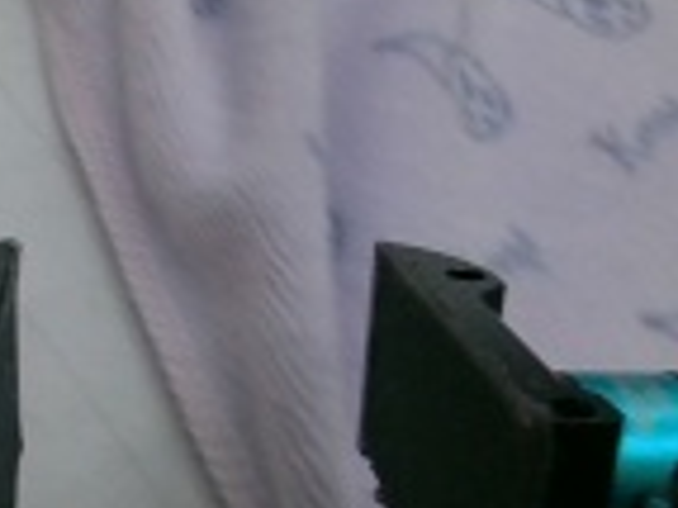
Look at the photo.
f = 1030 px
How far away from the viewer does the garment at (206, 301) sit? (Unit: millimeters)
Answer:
142 millimeters.
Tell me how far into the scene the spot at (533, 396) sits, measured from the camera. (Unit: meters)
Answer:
0.078 meters.
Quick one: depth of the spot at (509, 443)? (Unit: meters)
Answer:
0.078 meters.
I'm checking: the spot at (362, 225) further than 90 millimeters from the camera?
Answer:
Yep.
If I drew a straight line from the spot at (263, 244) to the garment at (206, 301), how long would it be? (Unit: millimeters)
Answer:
11 millimeters.
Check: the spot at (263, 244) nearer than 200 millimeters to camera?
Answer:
Yep.
